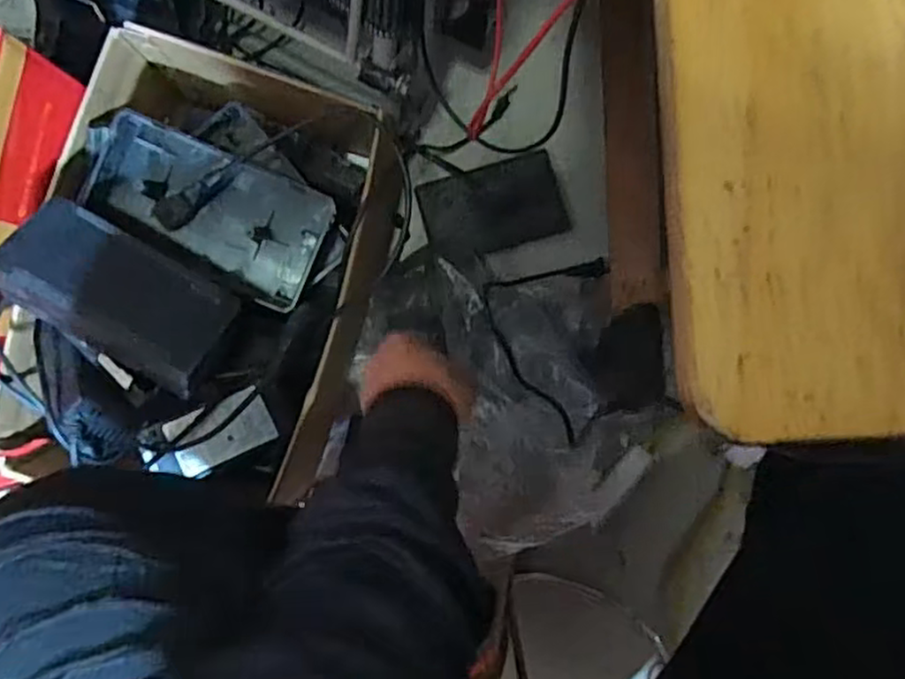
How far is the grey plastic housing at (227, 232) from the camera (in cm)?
61.1
